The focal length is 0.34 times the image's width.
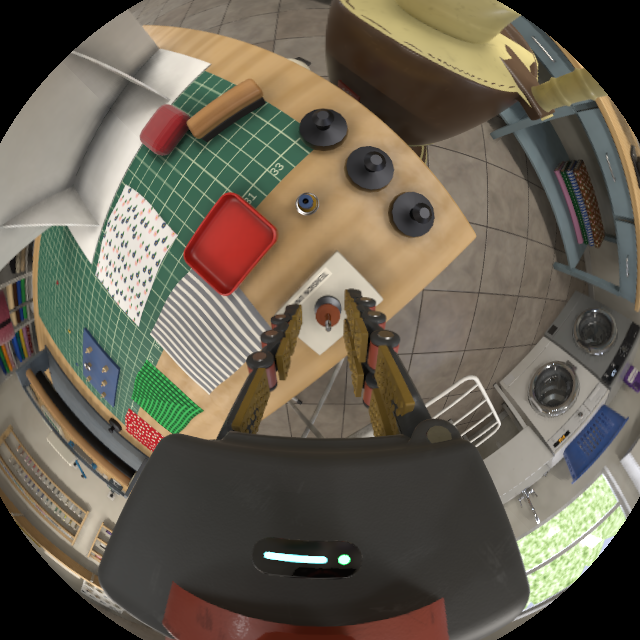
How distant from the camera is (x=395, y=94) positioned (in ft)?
0.649

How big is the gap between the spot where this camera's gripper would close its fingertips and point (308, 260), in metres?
0.125

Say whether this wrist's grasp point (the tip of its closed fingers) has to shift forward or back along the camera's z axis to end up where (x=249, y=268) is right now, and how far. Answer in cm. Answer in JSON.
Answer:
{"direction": "forward", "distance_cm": 8.0}

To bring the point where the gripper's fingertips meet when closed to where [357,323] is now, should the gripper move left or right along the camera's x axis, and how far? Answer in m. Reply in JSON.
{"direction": "right", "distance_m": 0.018}

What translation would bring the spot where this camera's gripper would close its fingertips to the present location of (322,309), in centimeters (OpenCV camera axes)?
(0.1, -1.4, 6.6)

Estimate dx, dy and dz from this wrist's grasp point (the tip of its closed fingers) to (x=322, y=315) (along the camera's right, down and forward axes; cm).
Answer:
(0.1, -0.8, 6.9)

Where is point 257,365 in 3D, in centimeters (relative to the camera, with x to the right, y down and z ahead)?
(-3.1, 2.2, 10.4)

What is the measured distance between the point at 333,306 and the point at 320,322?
0.92 inches

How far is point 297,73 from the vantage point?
0.158 metres

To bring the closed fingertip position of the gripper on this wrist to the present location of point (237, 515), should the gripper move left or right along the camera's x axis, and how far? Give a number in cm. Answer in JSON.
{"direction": "left", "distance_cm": 1.8}

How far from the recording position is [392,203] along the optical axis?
22.3 cm

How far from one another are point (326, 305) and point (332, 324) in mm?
23

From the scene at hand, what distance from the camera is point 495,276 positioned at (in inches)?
41.80

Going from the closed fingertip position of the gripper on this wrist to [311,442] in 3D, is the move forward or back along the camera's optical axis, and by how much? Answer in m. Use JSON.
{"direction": "back", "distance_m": 0.116}

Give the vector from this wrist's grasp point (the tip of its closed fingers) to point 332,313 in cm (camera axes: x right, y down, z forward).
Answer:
(1.1, -1.0, 6.7)

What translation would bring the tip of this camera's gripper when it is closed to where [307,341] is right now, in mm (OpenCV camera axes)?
(-18, 24, 110)

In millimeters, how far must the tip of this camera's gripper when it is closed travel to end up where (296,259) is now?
128

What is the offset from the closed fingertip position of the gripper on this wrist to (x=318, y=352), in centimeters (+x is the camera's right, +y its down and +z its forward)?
(-0.4, 3.9, 11.6)

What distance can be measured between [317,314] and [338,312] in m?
0.023

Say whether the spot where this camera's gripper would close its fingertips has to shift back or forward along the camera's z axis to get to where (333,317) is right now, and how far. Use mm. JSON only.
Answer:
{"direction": "forward", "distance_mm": 69}
